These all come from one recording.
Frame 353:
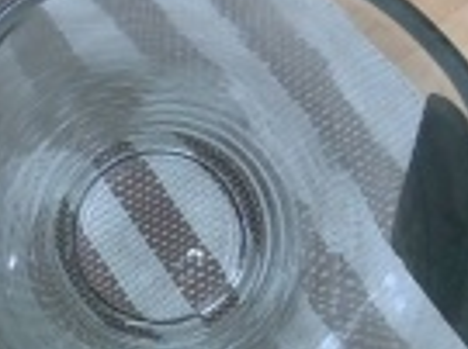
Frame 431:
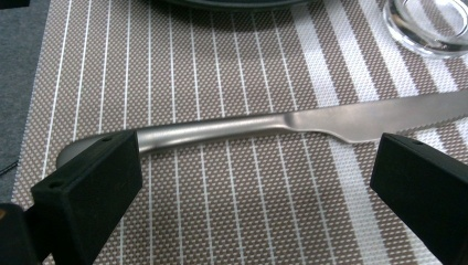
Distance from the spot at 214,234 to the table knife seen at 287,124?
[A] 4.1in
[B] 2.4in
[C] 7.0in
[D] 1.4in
[B] 2.4in
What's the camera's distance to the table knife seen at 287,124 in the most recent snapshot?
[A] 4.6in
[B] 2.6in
[A] 4.6in
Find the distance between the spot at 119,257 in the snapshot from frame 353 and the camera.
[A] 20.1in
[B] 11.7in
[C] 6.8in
[C] 6.8in
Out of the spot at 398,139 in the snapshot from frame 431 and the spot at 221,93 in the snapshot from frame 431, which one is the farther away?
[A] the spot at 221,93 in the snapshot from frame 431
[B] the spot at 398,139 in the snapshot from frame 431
[A] the spot at 221,93 in the snapshot from frame 431
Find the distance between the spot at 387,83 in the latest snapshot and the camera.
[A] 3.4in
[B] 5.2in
[B] 5.2in
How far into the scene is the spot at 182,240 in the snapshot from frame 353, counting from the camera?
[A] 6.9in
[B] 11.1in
[A] 6.9in
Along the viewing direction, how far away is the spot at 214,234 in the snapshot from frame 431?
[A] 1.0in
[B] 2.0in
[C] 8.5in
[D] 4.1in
[D] 4.1in
